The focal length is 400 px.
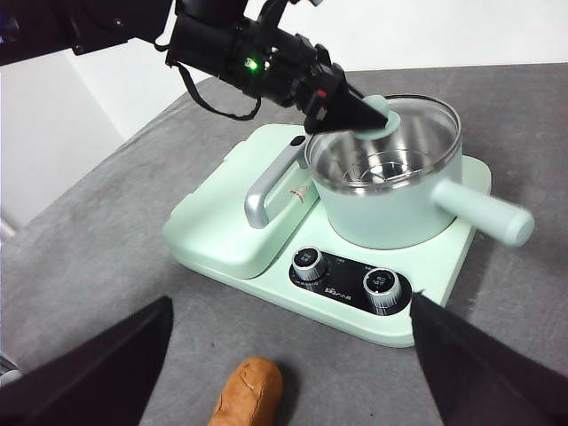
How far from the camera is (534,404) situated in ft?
0.223

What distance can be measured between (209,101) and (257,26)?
71.6 centimetres

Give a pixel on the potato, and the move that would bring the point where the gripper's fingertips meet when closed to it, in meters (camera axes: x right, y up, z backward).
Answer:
[248, 396], offset (-0.039, -0.138, -0.241)

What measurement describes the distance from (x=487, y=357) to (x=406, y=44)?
79.4cm

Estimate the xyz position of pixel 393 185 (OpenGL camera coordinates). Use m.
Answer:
(0.093, 0.023, -0.362)

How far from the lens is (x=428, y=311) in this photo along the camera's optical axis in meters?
0.107

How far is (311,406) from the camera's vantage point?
387 mm

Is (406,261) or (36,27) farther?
(406,261)

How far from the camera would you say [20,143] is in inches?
54.34

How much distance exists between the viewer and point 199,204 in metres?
0.533

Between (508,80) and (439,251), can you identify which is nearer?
(439,251)

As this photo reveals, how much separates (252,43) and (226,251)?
0.738 ft

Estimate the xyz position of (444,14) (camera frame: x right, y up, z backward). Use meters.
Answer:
(0.265, 0.343, -0.698)

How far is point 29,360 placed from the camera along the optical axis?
0.554 metres

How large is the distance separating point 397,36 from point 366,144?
1.471ft

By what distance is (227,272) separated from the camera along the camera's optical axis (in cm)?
46.4

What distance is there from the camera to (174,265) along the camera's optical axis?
23.56 inches

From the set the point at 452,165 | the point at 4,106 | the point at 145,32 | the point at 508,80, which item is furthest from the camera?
the point at 4,106
